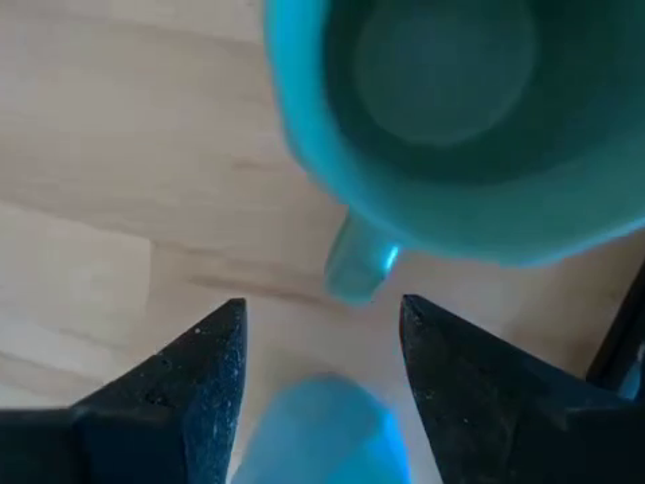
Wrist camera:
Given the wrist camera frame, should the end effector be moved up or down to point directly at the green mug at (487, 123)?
up
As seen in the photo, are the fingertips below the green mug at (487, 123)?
yes
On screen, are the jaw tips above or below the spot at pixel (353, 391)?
above
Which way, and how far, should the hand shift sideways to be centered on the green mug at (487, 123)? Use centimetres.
right: 6.8
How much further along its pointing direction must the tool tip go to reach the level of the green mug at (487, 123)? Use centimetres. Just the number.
7.9
